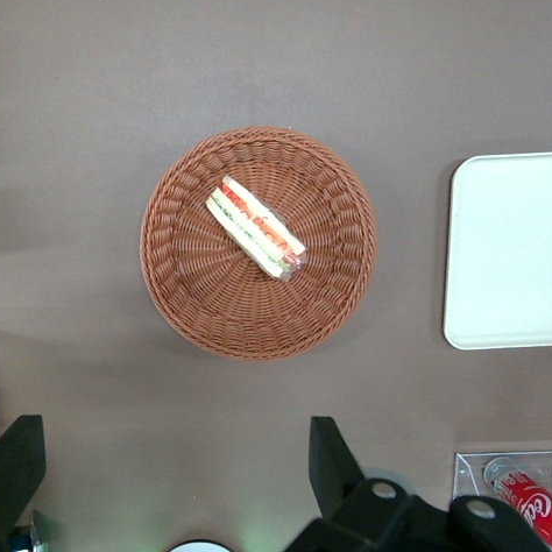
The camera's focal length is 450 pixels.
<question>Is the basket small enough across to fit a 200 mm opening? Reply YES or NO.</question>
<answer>NO</answer>
